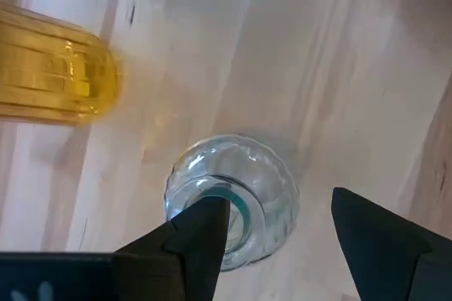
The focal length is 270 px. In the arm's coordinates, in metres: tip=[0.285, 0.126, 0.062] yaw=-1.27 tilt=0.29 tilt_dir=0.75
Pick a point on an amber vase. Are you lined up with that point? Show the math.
Amber vase: at (48, 75)
Where the gripper would land: (289, 171)
Error right in the image ≈ -0.132 m
Error up in the image ≈ 0.058 m
Image right, in the arm's axes = (cos(yaw), sin(yaw)) = (cos(-1.27), sin(-1.27)) = (0.296, -0.955)
Image up, in the arm's axes = (-sin(yaw), cos(yaw)) = (0.955, 0.296)
Move = error right * image right + error up * image up = -0.132 * (0.296, -0.955) + 0.058 * (0.955, 0.296) = (0.016, 0.143) m
Target = tip + move = (0.285, 0.126) + (0.016, 0.143) = (0.301, 0.269) m
Length of the move = sqrt(0.016^2 + 0.143^2) = 0.144 m
Lined up (within 0.02 m)? 0.144 >= 0.02, so no
